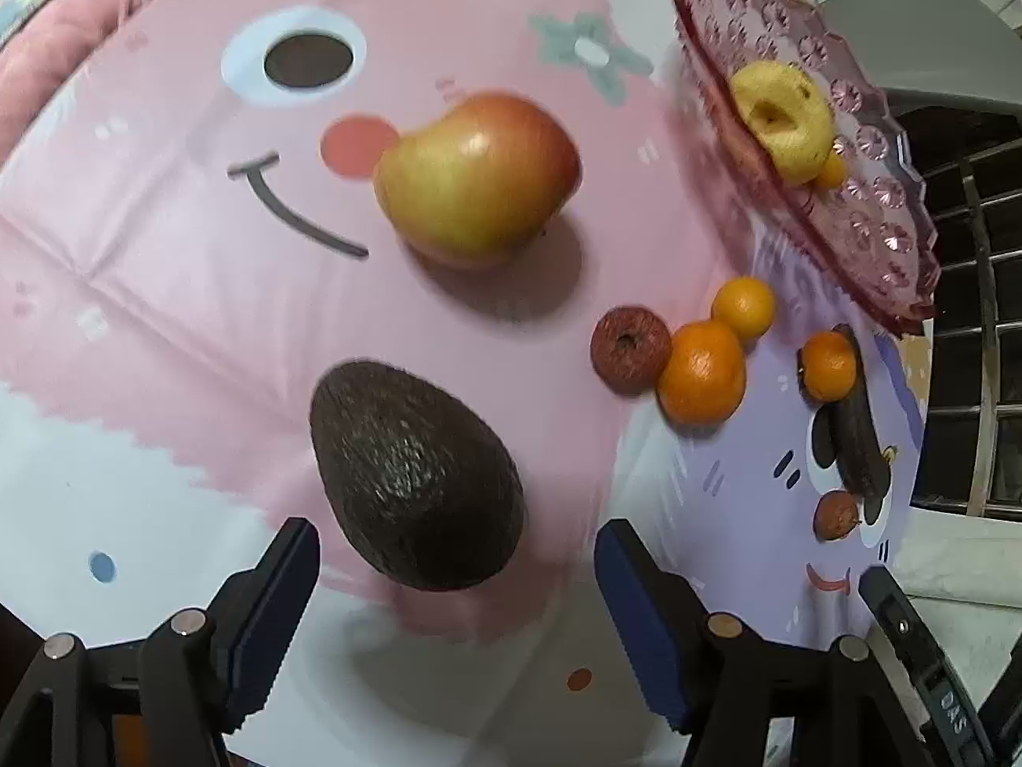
**Question:** What does the dark avocado near (x=415, y=472) measure lengthwise, in centimetres?
**Answer:** roughly 7.9 centimetres

**Question:** the dark avocado near (x=415, y=472) how wide
Answer in centimetres.
**Answer:** roughly 5.4 centimetres

**Question:** What is the distance between the camera and the dark avocado near (x=415, y=472), in centimetres?
**Answer:** roughly 13.1 centimetres

**Question:** Measure the straight-line distance from the yellow apple near (x=778, y=119) to the red-yellow mango near (x=476, y=179). Answer in centimetres.
**Answer:** roughly 19.2 centimetres

